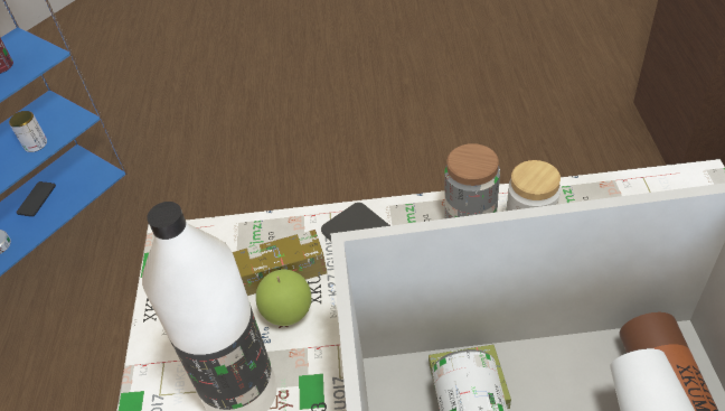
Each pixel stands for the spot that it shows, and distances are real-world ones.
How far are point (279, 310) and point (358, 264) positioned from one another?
0.175 meters

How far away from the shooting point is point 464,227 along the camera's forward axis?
69.2 centimetres

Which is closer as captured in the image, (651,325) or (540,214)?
(540,214)

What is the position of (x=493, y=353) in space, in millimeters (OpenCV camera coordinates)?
(146, 165, 816)

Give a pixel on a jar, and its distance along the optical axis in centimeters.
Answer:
(471, 181), 88.1 centimeters

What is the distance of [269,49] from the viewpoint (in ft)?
9.291

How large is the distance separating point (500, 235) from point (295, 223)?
0.375 metres

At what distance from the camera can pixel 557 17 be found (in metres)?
2.796

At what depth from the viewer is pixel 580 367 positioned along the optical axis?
0.821 m

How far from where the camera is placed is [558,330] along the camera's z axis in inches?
33.17

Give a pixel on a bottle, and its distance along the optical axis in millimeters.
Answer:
(208, 318), 655 millimeters

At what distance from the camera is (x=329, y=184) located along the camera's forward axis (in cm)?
230.3

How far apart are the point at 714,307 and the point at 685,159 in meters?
1.447

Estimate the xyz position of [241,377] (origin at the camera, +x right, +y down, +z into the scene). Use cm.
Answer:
(-12.6, 17.9, 74.2)

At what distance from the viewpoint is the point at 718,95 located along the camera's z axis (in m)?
1.941

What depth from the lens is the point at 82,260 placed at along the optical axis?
7.135 feet

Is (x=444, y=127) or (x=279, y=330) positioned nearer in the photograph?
(x=279, y=330)

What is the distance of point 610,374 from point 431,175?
1506 mm
